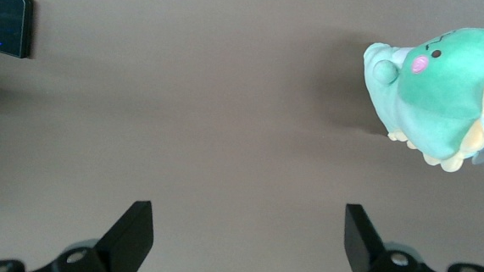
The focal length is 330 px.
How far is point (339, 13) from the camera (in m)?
0.433
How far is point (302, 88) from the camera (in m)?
0.460
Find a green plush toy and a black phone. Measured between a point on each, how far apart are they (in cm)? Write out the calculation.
Green plush toy: at (447, 95), depth ≈ 28.0 cm
Black phone: at (15, 6), depth ≈ 43.3 cm
Gap in the image plane ≈ 50.6 cm
Depth gap = 43.3 - 28.0 = 15.3 cm
Distance = √(gap in the image plane² + depth gap²) = √(50.6² + 15.3²) = 52.9 cm
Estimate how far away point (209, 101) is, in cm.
46.9
